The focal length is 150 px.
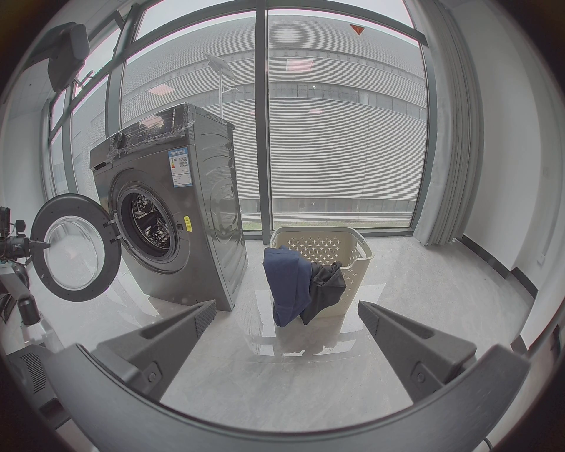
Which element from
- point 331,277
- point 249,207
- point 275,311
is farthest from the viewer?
point 249,207

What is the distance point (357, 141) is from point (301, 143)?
0.438 meters

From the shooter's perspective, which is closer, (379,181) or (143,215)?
(143,215)

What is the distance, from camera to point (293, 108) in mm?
920

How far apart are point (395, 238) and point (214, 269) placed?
1.488 meters

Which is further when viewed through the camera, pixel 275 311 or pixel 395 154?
pixel 395 154

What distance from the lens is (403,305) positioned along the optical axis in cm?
61.7

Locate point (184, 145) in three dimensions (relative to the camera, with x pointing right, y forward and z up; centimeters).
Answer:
(-26.5, 33.9, 21.6)

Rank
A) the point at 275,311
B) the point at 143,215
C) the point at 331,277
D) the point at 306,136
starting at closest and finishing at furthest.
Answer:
the point at 331,277
the point at 275,311
the point at 143,215
the point at 306,136

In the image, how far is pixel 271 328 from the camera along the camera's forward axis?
0.584 m

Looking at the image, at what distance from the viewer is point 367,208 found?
1258 mm

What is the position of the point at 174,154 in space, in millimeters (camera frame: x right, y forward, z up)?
(-301, 347, 197)

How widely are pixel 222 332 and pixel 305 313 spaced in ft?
1.255

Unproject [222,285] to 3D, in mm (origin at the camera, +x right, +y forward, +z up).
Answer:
(-242, 569, -241)

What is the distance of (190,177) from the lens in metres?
0.376

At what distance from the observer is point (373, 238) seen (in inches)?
49.56

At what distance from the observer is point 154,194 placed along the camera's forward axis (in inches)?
16.19

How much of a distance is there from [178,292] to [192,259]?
26.7 centimetres

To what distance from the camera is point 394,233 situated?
4.179ft

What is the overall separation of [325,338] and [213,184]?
74.3cm

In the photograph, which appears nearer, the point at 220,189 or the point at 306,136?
the point at 220,189

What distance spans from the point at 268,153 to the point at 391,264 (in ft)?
3.793

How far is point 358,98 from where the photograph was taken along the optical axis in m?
0.862
